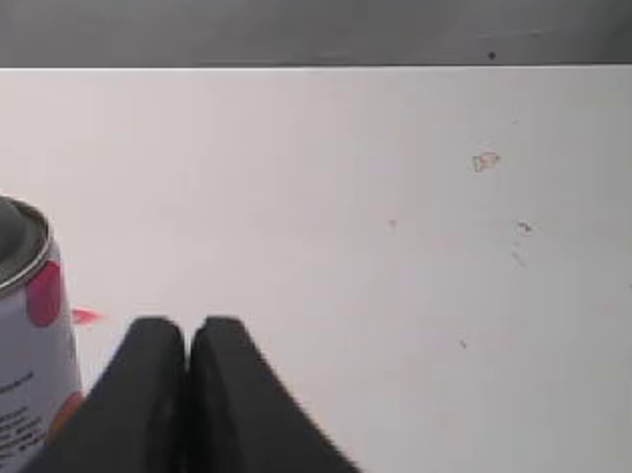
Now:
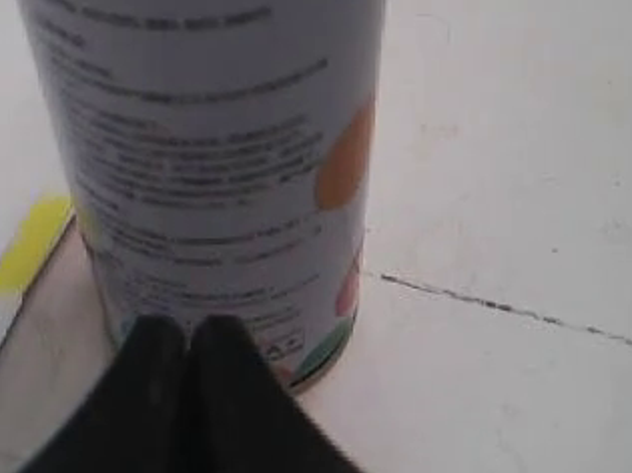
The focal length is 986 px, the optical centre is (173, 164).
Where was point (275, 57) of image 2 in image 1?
[3, 373]
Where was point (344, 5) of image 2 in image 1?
[37, 343]
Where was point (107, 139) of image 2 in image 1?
out of view
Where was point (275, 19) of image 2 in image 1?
out of view
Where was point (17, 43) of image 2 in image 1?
out of view
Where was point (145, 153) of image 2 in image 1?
out of view
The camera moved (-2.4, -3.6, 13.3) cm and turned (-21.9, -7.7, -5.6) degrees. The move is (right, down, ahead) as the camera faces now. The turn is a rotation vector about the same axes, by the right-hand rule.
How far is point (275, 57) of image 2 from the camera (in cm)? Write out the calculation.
Same point in image 1: (3, 373)
Lens distortion: small
Without the rotation = (3, 373) rotated by (21.9, 7.7, 5.6) degrees = (138, -20)
Disparity in x = 138 - 275 = -137 px
Pixels from centre = 138 - 173 = -35 px
Depth = (focal length * move right - pixels from centre * move ahead) / disparity = (986 * (-2.4) - (-35) * 13.3) / (-137) = (-2366.4 - (-465.5)) / (-137) = -1900.9 / (-137) = 13.9 cm
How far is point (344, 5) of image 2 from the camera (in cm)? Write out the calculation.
Same point in image 1: (37, 343)
Lens distortion: small
Without the rotation = (37, 343) rotated by (21.9, 7.7, 5.6) degrees = (173, -46)
Disparity in x = 173 - 344 = -171 px
Pixels from centre = 173 - 173 = 0 px
Depth = (focal length * move right - pixels from centre * move ahead) / disparity = (986 * (-2.4) - 0 * 13.3) / (-171) = (-2366.4 - 0) / (-171) = -2366.4 / (-171) = 13.8 cm
